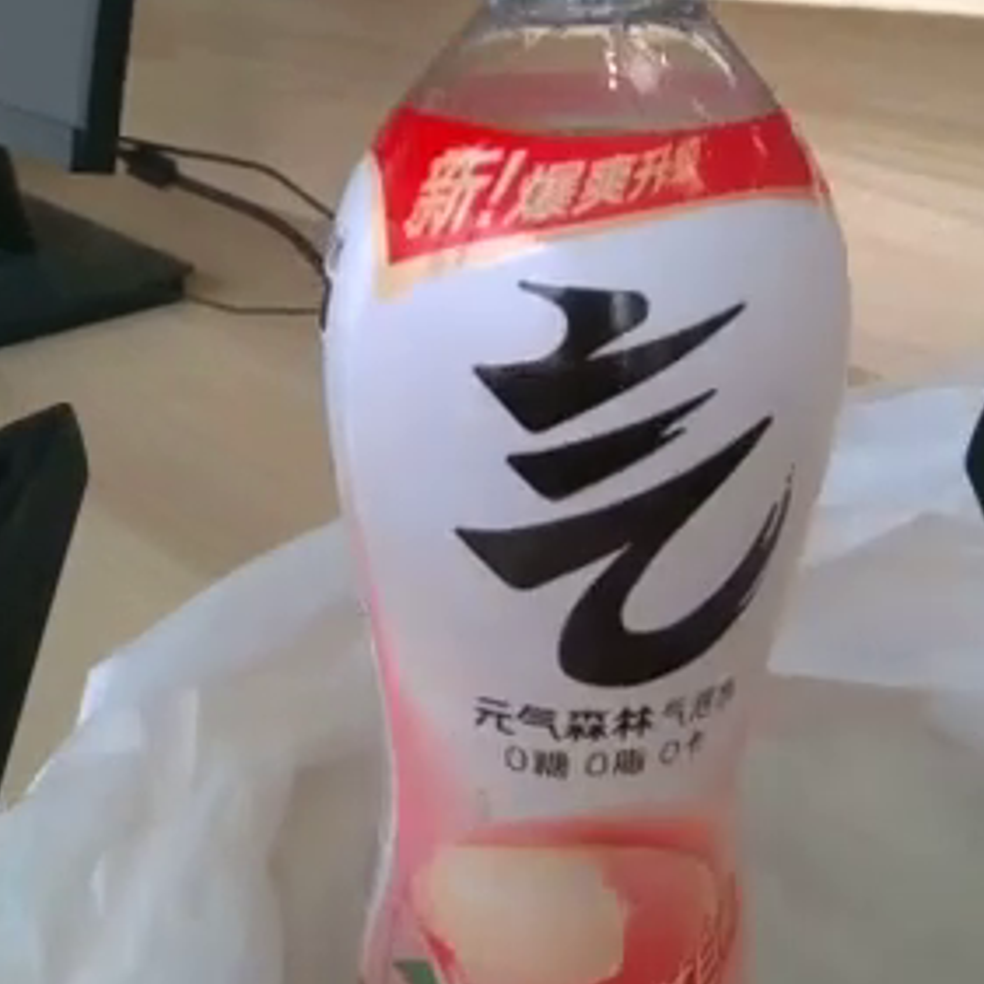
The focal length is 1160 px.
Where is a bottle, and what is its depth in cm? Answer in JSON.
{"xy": [590, 299], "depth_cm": 11.4}
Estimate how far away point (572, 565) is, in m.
0.126
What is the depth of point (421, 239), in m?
0.119
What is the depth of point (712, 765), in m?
0.154
